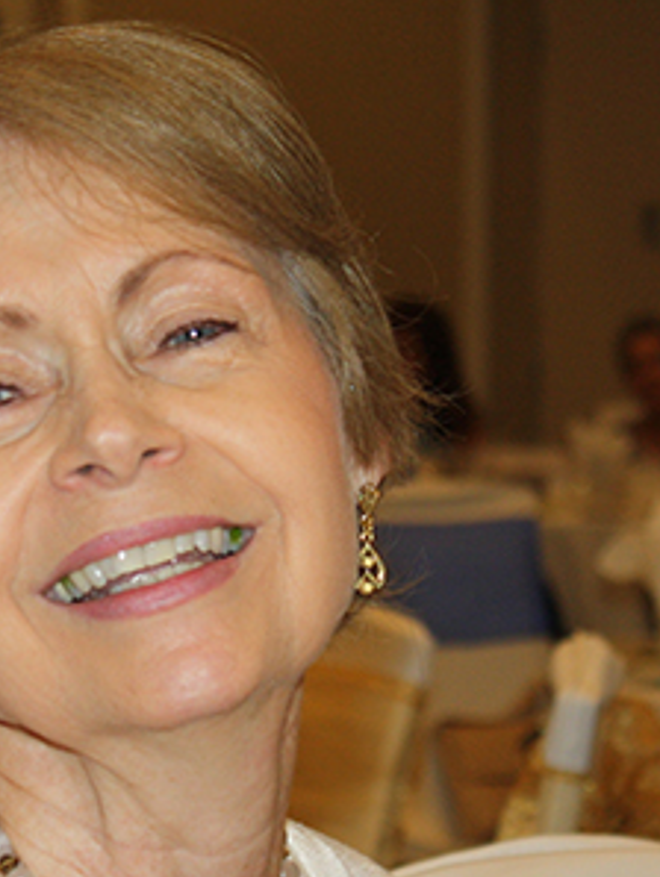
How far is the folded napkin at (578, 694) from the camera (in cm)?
212.3
